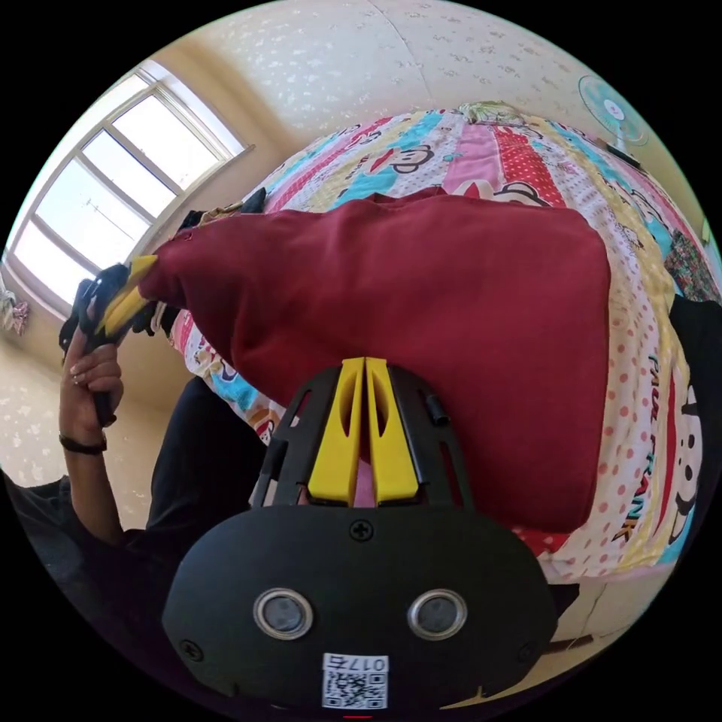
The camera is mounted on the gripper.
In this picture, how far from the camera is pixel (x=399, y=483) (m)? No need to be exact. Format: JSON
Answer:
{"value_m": 0.06}
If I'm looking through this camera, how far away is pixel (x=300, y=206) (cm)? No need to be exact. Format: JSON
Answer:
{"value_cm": 48}
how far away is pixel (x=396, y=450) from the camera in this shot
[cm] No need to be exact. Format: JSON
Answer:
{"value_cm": 7}
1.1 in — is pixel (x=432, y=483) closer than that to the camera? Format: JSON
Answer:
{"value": false}
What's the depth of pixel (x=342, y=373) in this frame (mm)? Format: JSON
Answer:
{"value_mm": 106}
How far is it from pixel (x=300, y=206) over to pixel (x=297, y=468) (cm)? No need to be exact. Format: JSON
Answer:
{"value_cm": 66}
